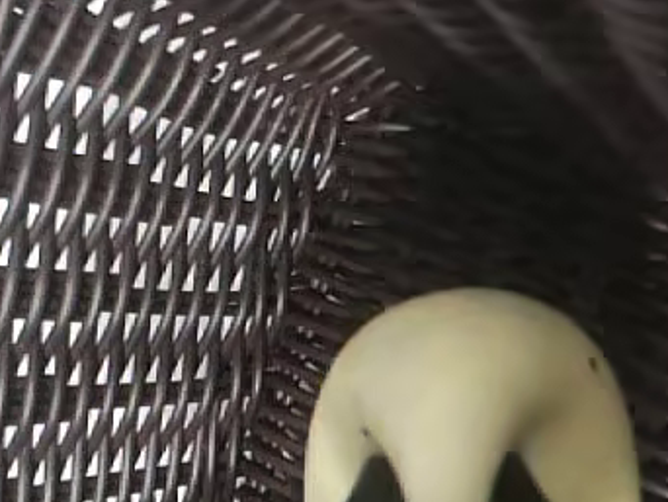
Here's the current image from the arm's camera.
[request] Report the point-to-point distance between the surface at [209, 295] and the surface at [34, 327]. Answer in cm.
[reply] 3.7 centimetres
[request] Give the depth of the surface at [135, 442] relative to the camera. Answer in cm.
[reply] 21.7 centimetres
[request] What depth does the camera see the surface at [346, 26] at? Answer in cm.
[reply] 17.4 centimetres
[request] Checking: how far is the surface at [532, 198] from my camera right now? Answer in cm.
[reply] 19.6 centimetres
